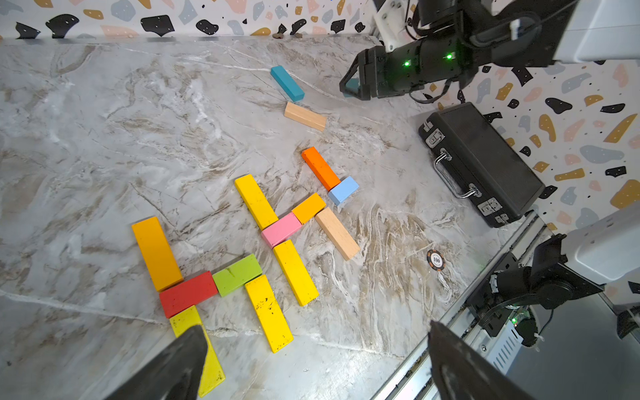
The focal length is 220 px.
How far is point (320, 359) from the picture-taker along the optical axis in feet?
1.006

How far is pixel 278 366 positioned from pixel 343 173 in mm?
327

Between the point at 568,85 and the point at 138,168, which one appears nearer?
the point at 138,168

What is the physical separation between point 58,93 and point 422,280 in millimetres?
664

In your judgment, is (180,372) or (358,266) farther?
(358,266)

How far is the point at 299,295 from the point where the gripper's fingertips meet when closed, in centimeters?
23.4

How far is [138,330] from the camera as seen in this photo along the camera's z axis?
259 millimetres

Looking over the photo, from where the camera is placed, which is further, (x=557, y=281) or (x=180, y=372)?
(x=557, y=281)

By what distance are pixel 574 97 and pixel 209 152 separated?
78.3 cm

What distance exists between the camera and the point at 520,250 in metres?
0.540

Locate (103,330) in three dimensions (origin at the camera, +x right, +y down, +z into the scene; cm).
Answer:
(-23.8, 12.7, 25.0)

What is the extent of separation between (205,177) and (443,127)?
1.760 feet

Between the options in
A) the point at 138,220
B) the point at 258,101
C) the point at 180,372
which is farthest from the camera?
the point at 258,101

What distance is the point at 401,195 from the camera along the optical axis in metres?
0.489

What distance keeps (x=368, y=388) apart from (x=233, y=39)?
70.1 cm

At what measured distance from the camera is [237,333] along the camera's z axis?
0.288m

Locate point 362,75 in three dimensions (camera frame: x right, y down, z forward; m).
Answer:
(0.075, -0.199, 0.360)

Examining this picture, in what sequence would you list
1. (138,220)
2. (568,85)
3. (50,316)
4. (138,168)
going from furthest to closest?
(568,85), (138,168), (138,220), (50,316)

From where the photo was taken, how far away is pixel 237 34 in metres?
0.547

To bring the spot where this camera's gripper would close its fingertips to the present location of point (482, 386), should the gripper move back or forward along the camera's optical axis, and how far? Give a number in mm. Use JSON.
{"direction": "back", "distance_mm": 33}

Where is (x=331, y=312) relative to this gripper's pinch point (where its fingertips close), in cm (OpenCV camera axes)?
(2.3, 9.6, 24.3)

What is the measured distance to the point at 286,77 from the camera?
51.2cm

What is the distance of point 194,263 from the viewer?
0.306 meters

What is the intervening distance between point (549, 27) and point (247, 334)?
46.1 centimetres

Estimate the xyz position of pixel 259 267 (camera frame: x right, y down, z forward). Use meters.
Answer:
(-0.081, 0.079, 0.320)

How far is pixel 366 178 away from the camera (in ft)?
1.567

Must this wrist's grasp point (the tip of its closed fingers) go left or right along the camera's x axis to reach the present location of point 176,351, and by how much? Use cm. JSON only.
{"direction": "left", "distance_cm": 4.9}
